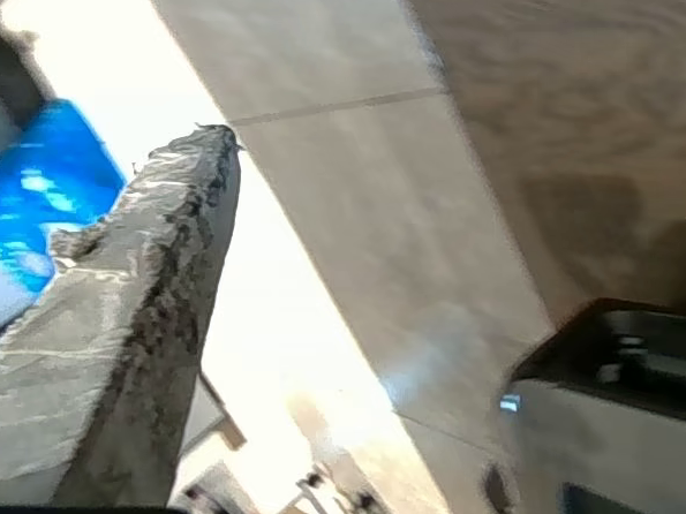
I'd like the distance from the camera to the spot at (665,247). Report lengths in metres.
Answer: 0.575
Which sits further from the lens, the spot at (170,61) or the spot at (447,284)?
Answer: spot at (170,61)
Distance of the spot at (170,61) relative to the spot at (441,314)? Report lengths in metres.
Answer: 0.561
Q: distance between the spot at (447,284) and the spot at (443,62)? Report lengths in metres.
Answer: 0.295
Camera-to-spot at (390,334) range? Report lengths in metres.
Answer: 1.065
Camera-to-spot at (441,314) range? Report lengths in metres.
Answer: 0.912
How far away does the spot at (517,140) sit from the point where this was shot? Report lengths in metres.
Answer: 0.639
What distance is the spot at (443,62) from the camera at? Report lengths in metres.
Answer: 0.653
